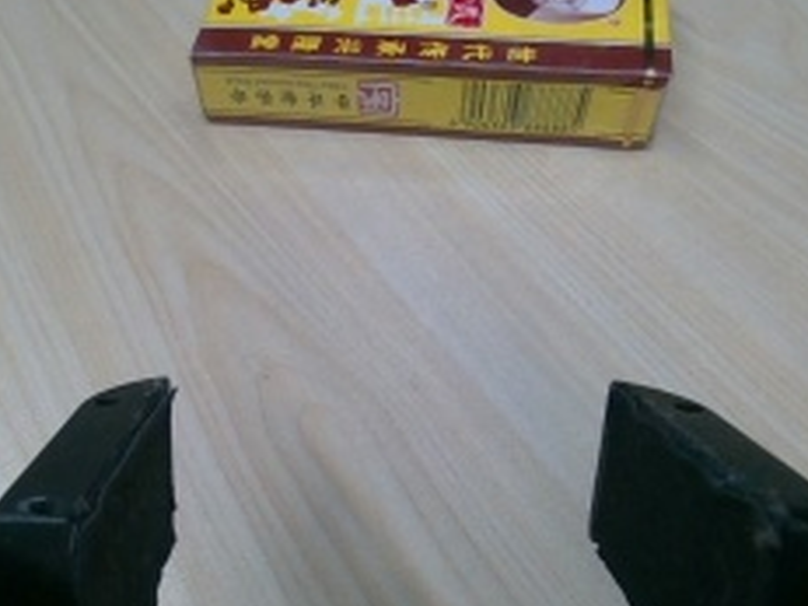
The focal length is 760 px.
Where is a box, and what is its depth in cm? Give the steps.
Position in the image: (494, 47)
Opposite edges: (194, 50), (669, 50)
Size in the image = 669 - 194 = 475 px
Actual size ~ 12.0 cm
Distance from the camera = focal length * actual size / size in the image = 760 * 12.0 / 475 = 19.2 cm
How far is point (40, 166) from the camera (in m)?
0.217
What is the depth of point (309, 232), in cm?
19.5
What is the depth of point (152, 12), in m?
0.247
